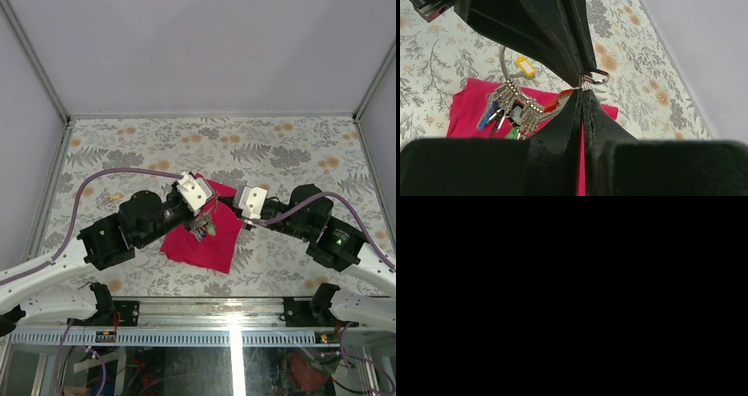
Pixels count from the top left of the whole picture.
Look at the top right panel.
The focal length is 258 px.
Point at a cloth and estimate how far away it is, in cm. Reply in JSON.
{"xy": [471, 105], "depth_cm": 40.9}
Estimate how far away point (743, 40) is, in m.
0.627
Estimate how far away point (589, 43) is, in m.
0.153
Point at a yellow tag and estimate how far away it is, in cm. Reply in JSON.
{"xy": [525, 66], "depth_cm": 51.8}
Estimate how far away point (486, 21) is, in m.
0.152
